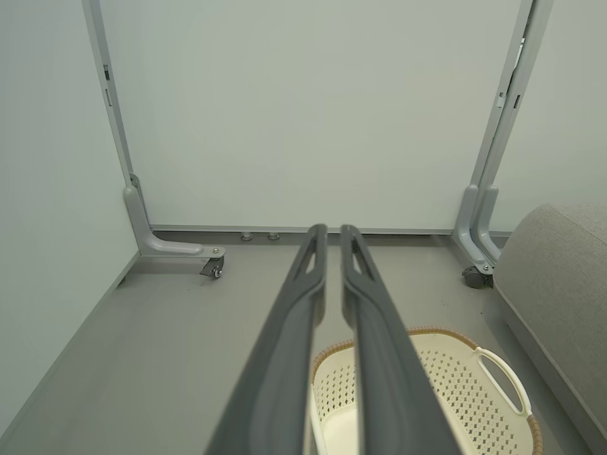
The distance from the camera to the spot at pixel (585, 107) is 0.769 m.
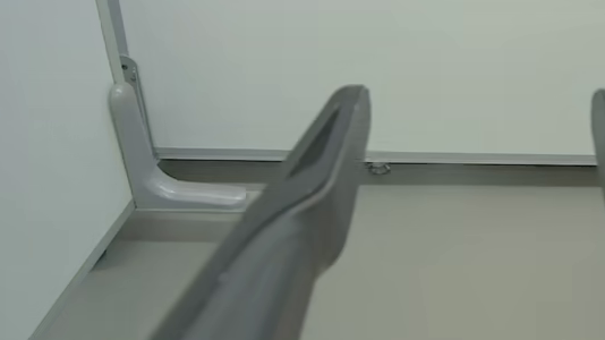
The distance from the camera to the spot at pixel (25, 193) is 0.650 m.
